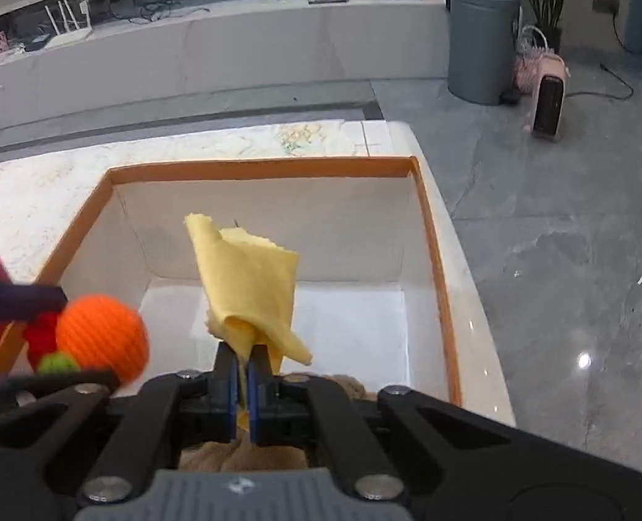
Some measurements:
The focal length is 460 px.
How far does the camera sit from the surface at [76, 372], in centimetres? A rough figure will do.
That's 16cm.
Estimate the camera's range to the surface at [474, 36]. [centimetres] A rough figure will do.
It's about 134cm away.
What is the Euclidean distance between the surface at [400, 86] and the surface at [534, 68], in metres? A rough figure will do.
Looks like 0.51m.
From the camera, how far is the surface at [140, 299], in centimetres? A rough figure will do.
The camera is 35cm from the surface at [140, 299].
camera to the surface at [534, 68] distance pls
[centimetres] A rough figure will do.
About 141cm from the camera.
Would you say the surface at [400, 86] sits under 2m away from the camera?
yes
